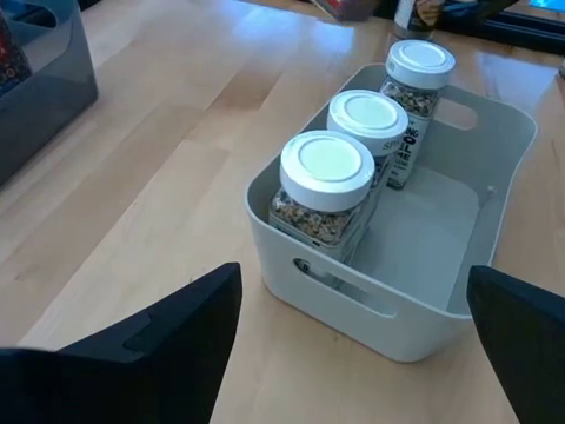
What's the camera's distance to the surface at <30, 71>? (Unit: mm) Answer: Approximately 383 mm
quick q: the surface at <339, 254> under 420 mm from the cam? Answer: Yes
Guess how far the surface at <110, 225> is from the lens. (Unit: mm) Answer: Approximately 291 mm
